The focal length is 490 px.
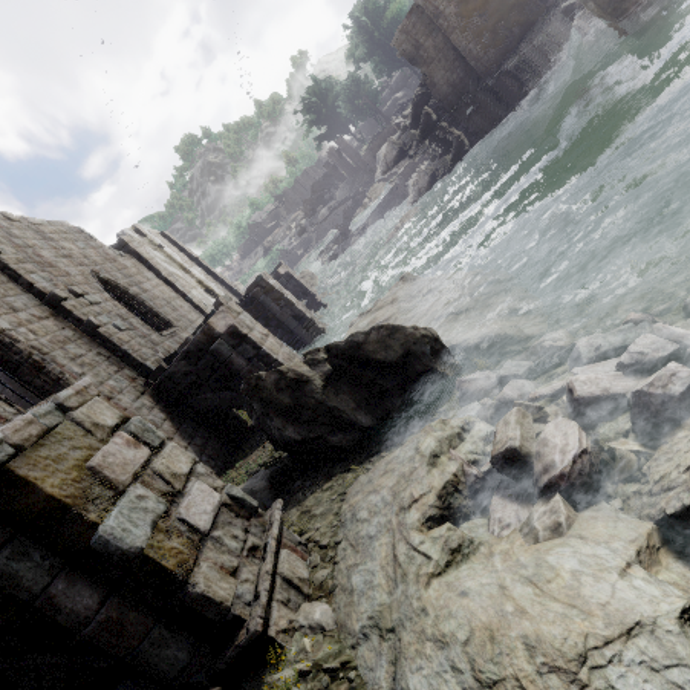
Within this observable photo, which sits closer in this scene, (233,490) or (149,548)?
(149,548)

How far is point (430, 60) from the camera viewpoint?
38.0m

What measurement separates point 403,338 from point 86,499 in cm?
562

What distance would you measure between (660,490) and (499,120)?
29.5m

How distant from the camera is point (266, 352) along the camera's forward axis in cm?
1339

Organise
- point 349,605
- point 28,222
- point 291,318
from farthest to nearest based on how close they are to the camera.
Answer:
point 291,318 → point 28,222 → point 349,605

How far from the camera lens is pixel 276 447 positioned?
1049 centimetres

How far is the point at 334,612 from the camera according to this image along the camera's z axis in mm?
5448

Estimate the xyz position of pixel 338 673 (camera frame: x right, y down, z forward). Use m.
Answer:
(-0.06, 3.23, 4.57)

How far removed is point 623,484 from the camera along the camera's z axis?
181 inches

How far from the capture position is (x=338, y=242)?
47.8 m

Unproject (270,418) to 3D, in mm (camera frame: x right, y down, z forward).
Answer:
(-1379, 1395, 9124)

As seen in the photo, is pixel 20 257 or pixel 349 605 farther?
pixel 20 257

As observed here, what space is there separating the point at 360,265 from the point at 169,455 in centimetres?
2646

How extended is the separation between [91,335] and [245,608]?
418 inches

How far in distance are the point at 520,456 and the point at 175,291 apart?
20670 mm

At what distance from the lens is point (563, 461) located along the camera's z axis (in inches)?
186

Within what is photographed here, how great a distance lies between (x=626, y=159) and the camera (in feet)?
42.0

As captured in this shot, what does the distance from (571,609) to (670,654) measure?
2.13 ft

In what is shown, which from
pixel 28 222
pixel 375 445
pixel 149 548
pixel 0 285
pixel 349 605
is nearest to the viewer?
pixel 149 548

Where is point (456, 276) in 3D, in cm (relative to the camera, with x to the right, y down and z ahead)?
(286, -171, 1245)

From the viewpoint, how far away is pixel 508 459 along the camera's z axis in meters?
5.37

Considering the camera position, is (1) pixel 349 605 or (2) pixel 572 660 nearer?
(2) pixel 572 660
